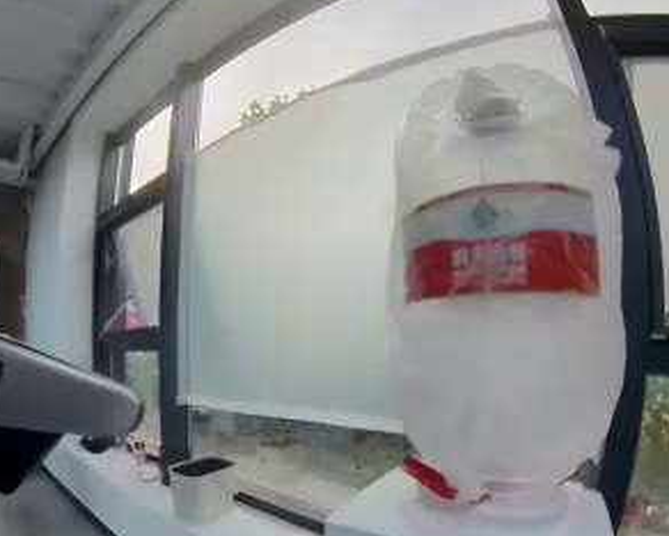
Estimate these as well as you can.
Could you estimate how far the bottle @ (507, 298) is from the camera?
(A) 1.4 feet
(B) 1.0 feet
B
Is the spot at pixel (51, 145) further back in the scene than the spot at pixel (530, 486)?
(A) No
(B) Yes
B
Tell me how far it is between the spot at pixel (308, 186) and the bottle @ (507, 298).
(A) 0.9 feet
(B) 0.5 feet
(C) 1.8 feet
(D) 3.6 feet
D
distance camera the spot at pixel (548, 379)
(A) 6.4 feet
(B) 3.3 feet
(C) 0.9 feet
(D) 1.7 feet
C
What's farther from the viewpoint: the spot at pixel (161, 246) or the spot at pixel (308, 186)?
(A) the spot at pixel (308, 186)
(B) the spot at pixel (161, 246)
B
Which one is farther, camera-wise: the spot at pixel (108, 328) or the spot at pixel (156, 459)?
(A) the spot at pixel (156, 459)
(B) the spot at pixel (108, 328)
B
